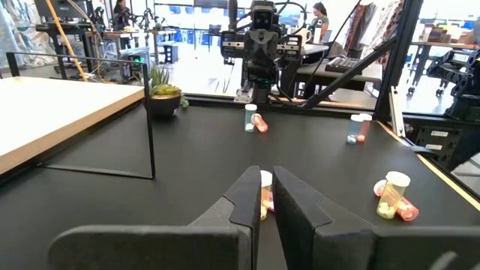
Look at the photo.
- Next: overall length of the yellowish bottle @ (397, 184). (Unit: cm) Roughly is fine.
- 7 cm.
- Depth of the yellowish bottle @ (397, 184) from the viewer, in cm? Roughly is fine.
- 31 cm.
